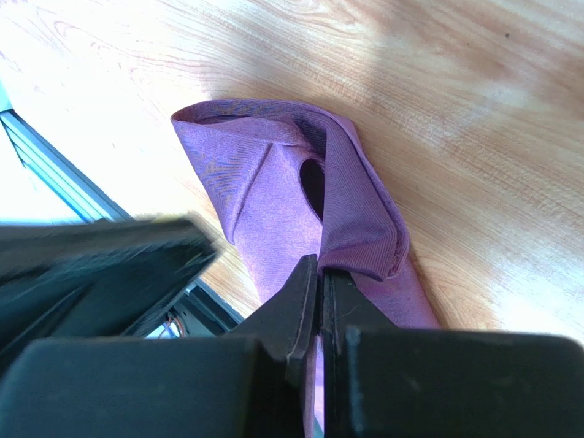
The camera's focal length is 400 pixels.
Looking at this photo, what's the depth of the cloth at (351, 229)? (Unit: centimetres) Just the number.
13.4
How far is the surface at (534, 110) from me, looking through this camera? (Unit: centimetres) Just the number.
10.1
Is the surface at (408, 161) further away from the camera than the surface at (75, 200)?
No
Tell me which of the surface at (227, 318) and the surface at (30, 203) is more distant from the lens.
surface at (30, 203)
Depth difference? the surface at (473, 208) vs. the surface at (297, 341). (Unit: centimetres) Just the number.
5.7
